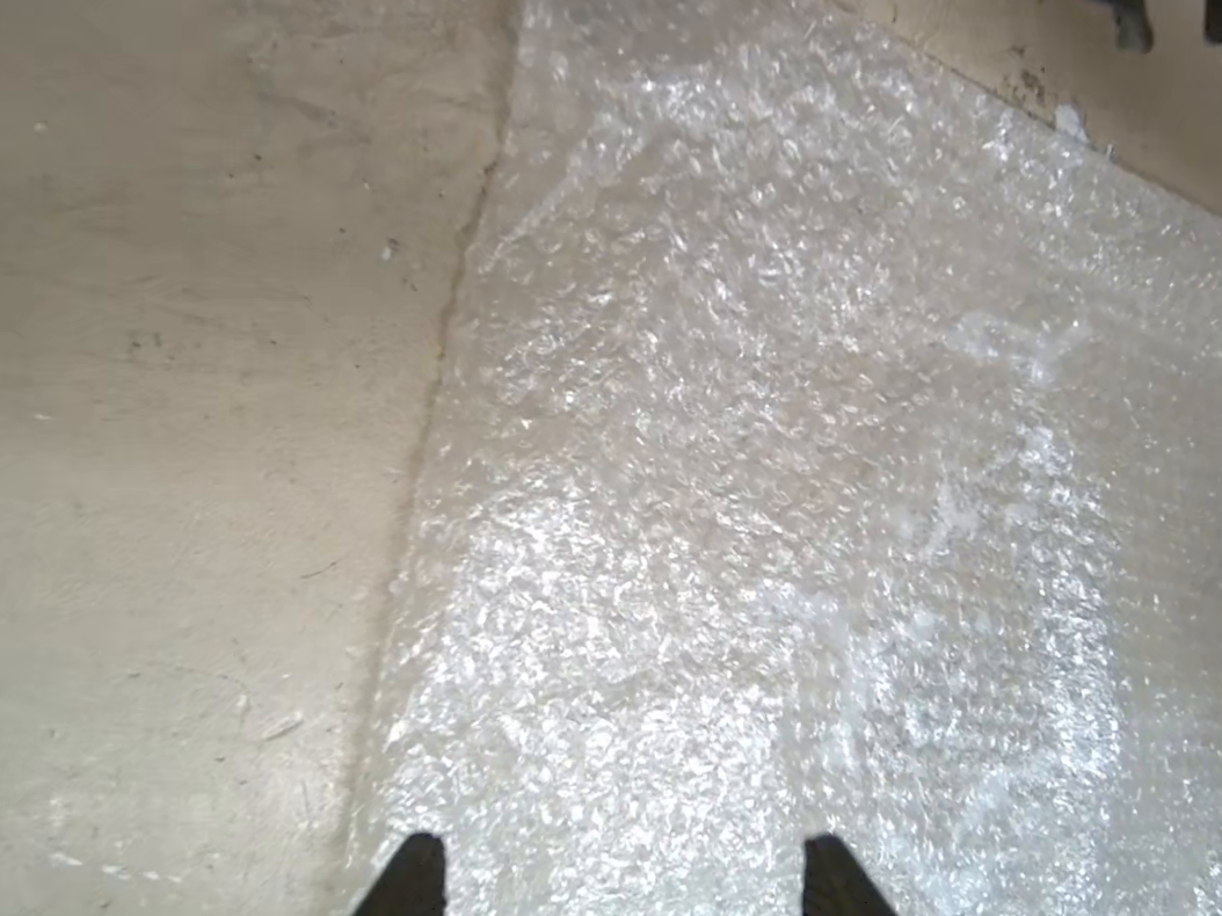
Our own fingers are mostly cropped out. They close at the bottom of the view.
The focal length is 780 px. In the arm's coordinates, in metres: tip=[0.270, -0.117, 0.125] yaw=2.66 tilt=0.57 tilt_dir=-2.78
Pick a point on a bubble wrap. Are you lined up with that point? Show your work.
Bubble wrap: at (894, 469)
Spot straight below the gripper: (450, 627)
Gap right in the image ≈ 0.141 m
Gap up in the image ≈ 0.033 m
Image right, in the arm's axes = (cos(yaw), sin(yaw)) = (cos(2.66), sin(2.66)) = (-0.886, 0.463)
Image up, in the arm's axes = (-sin(yaw), cos(yaw)) = (-0.463, -0.886)
Move = gap right × image right + gap up × image up = 0.141 × (-0.886, 0.463) + 0.033 × (-0.463, -0.886) = (-0.140, 0.036) m
Target = tip + move = (0.270, -0.117) + (-0.140, 0.036) = (0.130, -0.081) m
Distance to move = √((-0.140)² + 0.036²) = 0.145 m
Lined up (within 0.02 m)? 0.145 ≥ 0.02, so no
